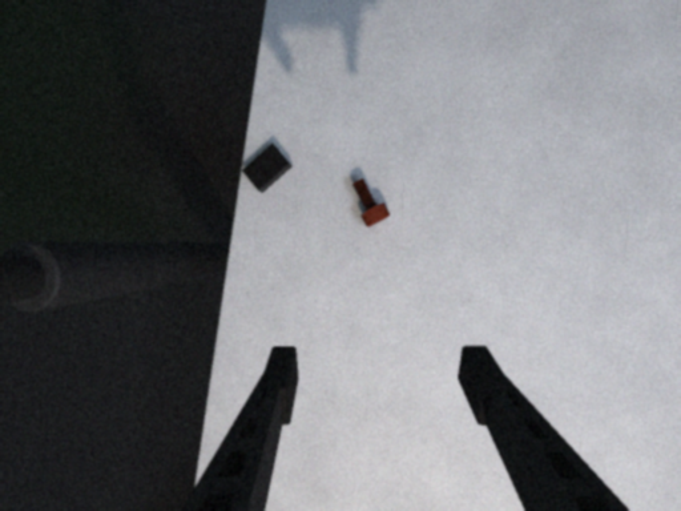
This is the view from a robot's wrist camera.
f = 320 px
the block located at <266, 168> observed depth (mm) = 373
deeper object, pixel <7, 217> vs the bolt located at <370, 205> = pixel <7, 217>
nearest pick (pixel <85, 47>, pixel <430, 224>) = pixel <430, 224>
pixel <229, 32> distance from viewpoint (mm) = 1030
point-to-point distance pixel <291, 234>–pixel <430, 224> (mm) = 163
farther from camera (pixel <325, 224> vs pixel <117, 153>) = pixel <117, 153>
